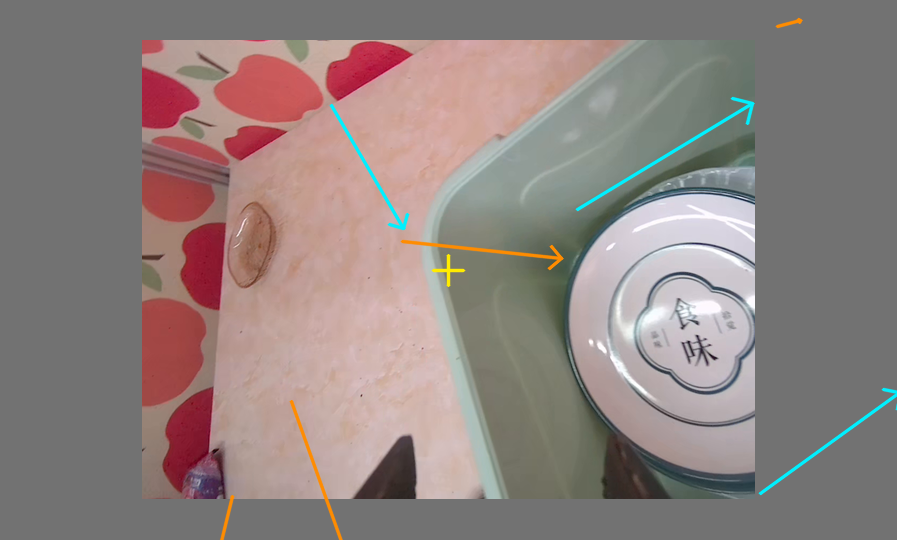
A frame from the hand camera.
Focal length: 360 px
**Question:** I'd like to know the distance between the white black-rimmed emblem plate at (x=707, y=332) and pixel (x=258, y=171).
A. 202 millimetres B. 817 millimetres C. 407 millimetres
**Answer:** B.

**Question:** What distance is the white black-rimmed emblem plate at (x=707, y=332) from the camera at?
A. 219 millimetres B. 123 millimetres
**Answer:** A.

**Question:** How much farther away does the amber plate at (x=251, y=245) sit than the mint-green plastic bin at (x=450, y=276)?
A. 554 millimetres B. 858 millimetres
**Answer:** A.

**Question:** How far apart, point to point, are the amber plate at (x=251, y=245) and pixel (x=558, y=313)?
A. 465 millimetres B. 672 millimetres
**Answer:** B.

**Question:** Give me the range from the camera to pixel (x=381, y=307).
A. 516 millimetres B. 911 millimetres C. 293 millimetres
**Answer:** A.

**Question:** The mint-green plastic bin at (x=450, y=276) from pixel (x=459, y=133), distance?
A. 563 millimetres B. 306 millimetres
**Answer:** B.

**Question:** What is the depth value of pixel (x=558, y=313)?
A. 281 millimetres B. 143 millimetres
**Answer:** A.

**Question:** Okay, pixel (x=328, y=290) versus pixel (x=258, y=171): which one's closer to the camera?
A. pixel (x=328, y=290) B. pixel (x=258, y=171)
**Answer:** A.

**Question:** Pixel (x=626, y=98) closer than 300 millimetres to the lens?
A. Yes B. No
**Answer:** A.

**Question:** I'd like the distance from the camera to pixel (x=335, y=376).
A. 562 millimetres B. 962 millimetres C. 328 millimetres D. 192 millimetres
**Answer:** A.

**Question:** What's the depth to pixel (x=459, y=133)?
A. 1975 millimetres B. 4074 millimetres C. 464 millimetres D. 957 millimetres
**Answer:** C.

